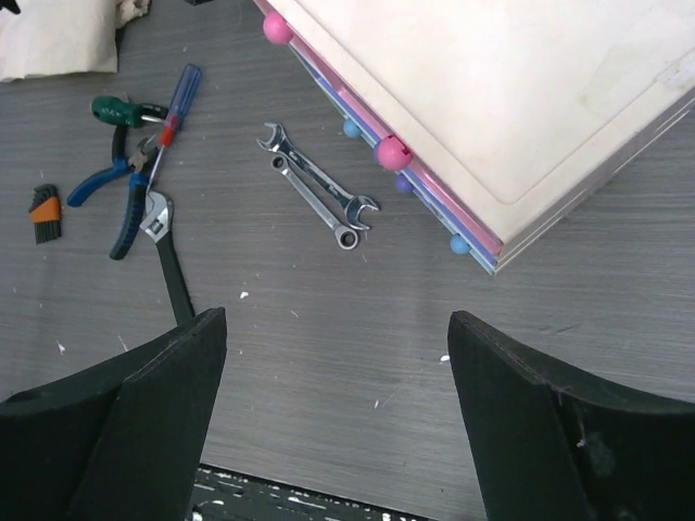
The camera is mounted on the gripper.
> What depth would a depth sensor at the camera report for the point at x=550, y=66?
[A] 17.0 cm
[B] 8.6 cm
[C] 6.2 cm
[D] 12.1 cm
[A] 17.0 cm
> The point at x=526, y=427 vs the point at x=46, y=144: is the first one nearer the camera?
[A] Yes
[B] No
[A] Yes
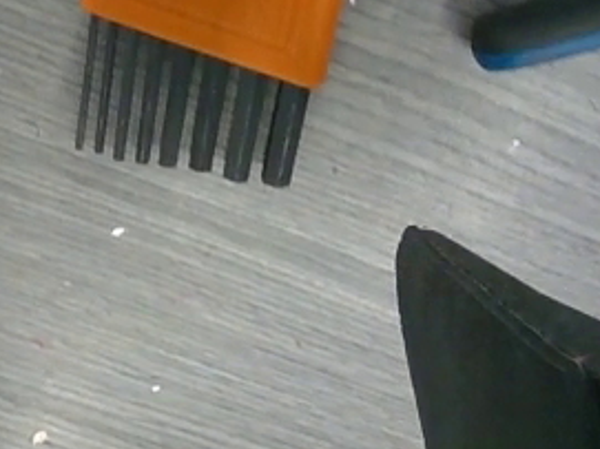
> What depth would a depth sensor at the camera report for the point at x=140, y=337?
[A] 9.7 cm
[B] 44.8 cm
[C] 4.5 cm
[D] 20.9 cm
[D] 20.9 cm
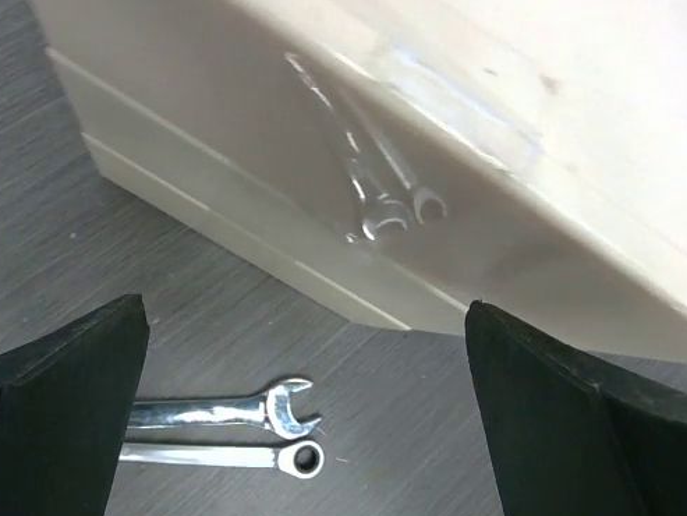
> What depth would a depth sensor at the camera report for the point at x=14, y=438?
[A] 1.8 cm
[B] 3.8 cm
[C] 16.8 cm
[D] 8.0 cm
[D] 8.0 cm
